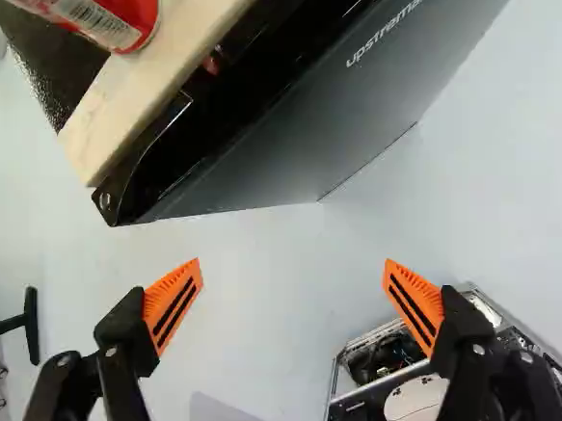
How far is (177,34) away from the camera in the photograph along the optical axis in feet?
0.470

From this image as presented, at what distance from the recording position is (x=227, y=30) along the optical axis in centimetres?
13.9

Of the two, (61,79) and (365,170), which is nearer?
(61,79)

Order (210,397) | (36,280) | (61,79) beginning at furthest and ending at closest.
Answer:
(36,280) > (210,397) > (61,79)

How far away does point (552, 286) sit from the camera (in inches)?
26.57

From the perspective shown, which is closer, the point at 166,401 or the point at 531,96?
the point at 531,96

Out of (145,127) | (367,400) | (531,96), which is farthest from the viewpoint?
(531,96)

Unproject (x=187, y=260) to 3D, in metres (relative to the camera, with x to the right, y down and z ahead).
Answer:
(-0.452, 0.246, 1.144)

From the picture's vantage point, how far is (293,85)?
15.7 centimetres

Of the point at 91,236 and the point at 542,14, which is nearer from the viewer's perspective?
the point at 542,14

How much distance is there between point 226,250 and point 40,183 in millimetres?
1362

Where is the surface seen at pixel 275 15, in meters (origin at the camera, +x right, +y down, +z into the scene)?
(-0.003, -0.111, 0.134)

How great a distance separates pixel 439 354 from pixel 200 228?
110.5 centimetres

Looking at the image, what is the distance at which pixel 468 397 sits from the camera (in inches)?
3.13

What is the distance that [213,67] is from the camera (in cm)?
14.5

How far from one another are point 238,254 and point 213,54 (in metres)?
0.966

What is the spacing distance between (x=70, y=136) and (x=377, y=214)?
852 mm

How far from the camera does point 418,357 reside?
2.335ft

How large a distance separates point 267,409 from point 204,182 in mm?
1275

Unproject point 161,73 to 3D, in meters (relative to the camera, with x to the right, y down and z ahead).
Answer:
(-0.074, -0.085, 0.149)

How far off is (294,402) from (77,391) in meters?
1.195

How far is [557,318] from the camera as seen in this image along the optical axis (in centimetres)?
67.2

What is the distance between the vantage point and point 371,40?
0.168 metres
